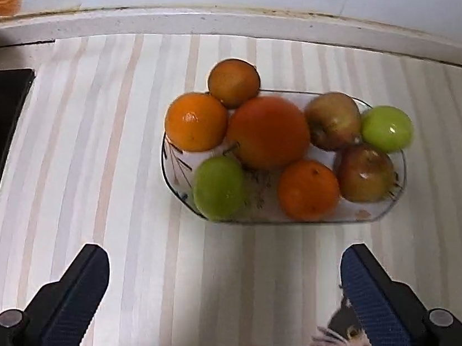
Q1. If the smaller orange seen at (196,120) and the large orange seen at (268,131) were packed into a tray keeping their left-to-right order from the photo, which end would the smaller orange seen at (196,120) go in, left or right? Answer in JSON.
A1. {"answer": "left"}

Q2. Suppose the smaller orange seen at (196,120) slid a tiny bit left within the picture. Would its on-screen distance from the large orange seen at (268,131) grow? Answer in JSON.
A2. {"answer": "yes"}

